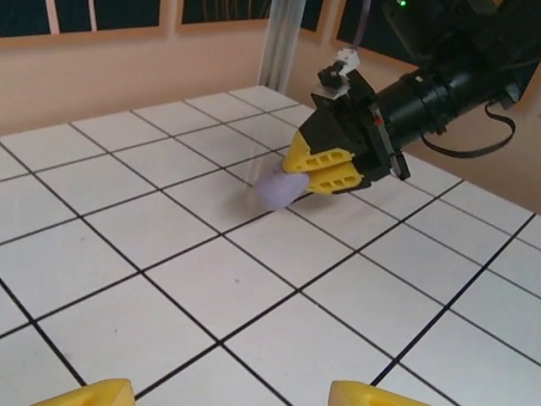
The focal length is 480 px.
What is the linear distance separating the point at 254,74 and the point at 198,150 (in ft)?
1.10

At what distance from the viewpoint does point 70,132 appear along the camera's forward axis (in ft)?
1.95

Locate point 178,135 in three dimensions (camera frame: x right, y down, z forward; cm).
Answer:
(-12.6, -9.2, 64.8)

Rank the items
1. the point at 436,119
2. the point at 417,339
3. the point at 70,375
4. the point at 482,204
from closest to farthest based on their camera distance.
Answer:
the point at 70,375 < the point at 417,339 < the point at 436,119 < the point at 482,204

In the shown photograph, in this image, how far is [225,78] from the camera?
0.85 meters

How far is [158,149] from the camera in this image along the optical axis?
1.986ft

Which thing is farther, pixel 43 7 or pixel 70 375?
pixel 43 7

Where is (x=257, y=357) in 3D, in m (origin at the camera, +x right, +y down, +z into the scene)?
(-0.010, 0.116, 0.352)

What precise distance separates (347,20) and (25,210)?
0.61m

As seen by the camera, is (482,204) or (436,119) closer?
(436,119)

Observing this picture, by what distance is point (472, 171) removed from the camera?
761mm

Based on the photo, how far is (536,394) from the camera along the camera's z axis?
0.38m

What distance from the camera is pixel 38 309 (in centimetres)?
34.3

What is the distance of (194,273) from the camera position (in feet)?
1.36

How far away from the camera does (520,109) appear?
2.302 ft

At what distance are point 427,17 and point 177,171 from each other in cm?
30.5

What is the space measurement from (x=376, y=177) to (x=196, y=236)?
0.597 ft

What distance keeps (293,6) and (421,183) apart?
40.5 cm

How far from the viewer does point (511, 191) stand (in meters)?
0.73

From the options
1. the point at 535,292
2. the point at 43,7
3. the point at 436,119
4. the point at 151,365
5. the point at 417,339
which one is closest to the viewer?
the point at 151,365

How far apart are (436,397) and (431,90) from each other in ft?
0.83

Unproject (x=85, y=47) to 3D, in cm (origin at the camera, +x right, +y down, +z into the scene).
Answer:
(-24.1, -20.3, 60.6)

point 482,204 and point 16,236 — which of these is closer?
point 16,236
